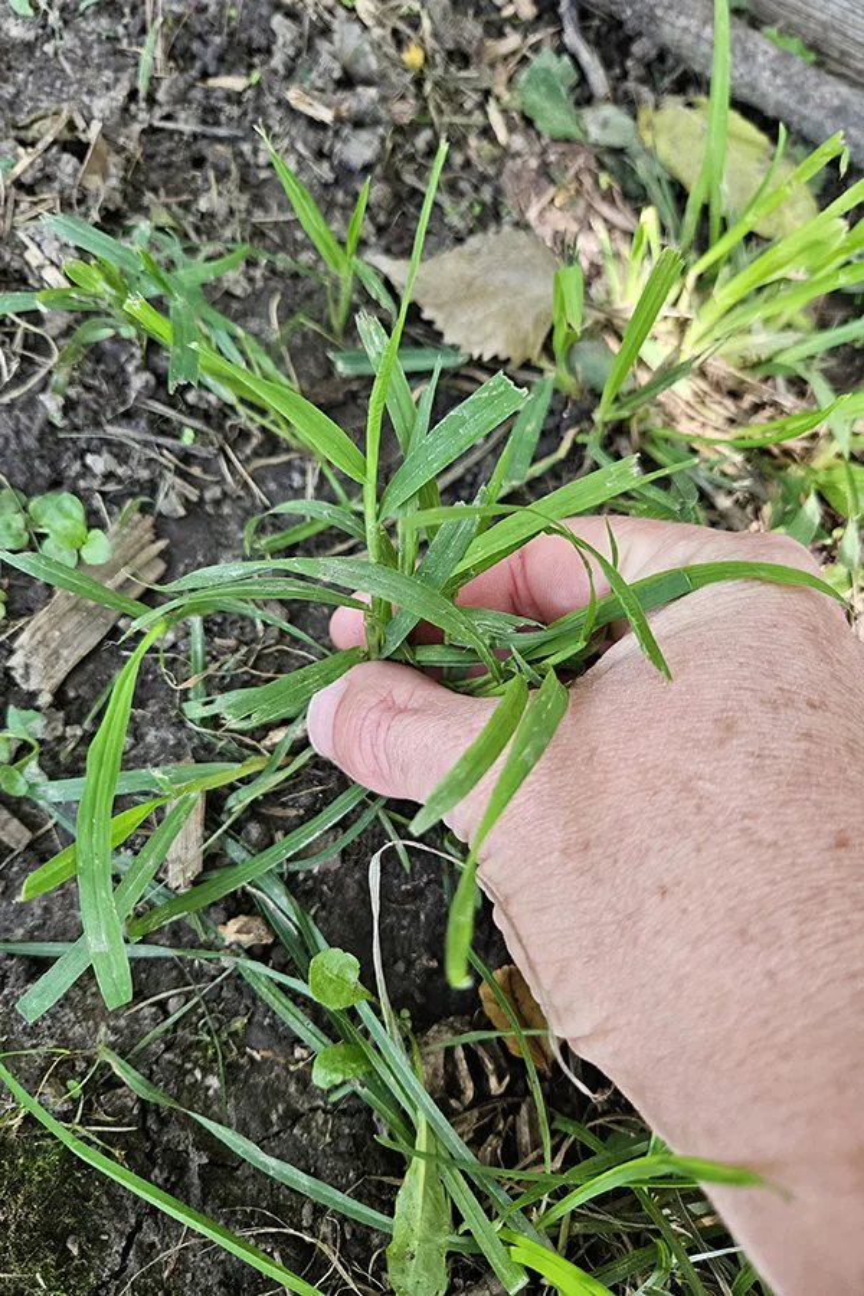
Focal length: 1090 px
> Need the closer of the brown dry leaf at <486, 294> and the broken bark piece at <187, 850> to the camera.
broken bark piece
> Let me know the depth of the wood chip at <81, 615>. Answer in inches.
10.1
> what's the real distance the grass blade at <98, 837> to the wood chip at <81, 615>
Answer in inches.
3.1
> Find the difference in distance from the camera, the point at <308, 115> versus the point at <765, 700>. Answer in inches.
4.1
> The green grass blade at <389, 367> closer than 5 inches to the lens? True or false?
False.
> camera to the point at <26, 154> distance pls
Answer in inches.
10.8
